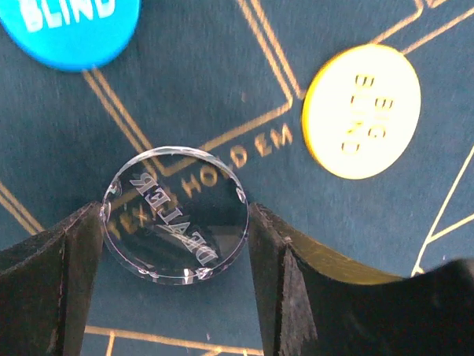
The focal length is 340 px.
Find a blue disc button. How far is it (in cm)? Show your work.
Location: (68, 17)
Edges: (2, 24), (136, 24)
Size in pixels = 136 - 2 = 134 px
True size ≈ 4.6 cm
Distance from the camera = focal length * true size / size in pixels = 340 * 4.6 / 134 = 11.7 cm
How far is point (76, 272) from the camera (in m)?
0.107
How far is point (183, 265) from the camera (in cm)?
15.8
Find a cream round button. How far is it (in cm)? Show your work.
Location: (362, 101)
Edges: (331, 172), (392, 48)
Size in pixels = sqrt((392 - 331)^2 + (172 - 48)^2) = 138 px
True size ≈ 5.2 cm
Distance from the camera = focal length * true size / size in pixels = 340 * 5.2 / 138 = 12.8 cm
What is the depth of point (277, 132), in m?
0.140
